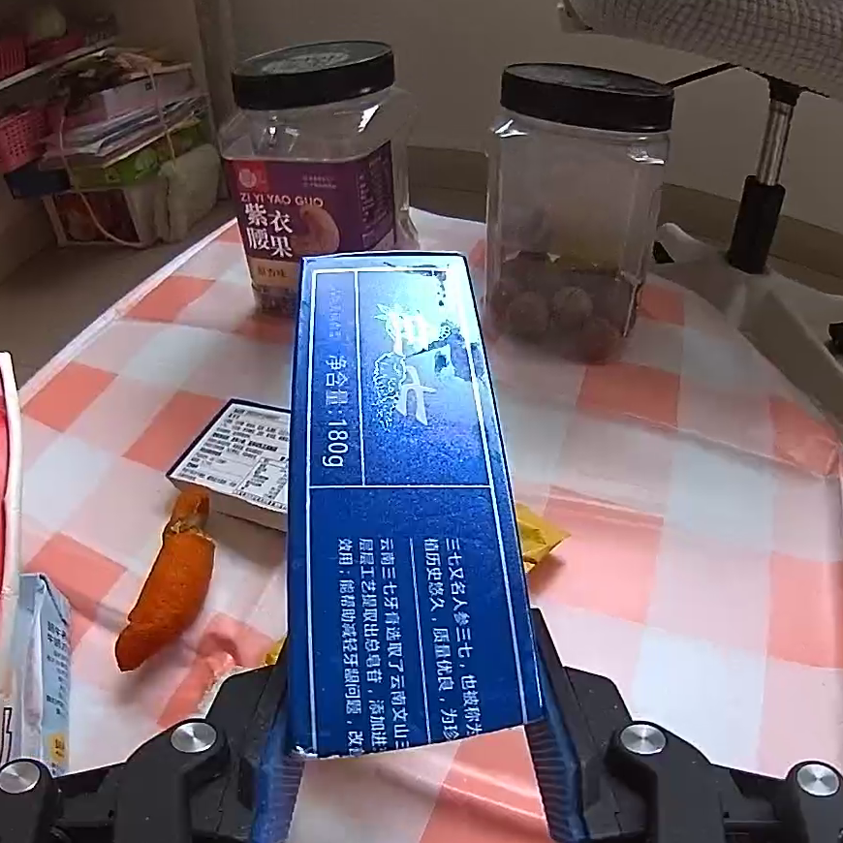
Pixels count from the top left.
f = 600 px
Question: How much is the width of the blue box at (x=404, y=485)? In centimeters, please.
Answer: roughly 3.9 cm

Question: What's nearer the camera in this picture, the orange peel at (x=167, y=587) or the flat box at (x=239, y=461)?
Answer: the orange peel

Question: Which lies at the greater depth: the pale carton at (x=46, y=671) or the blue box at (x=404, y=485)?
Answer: the pale carton

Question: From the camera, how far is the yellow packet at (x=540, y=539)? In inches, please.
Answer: roughly 9.5 in

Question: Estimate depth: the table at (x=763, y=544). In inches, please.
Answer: roughly 9.8 in

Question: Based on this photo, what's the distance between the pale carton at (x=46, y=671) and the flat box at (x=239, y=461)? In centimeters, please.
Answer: roughly 12.9 cm

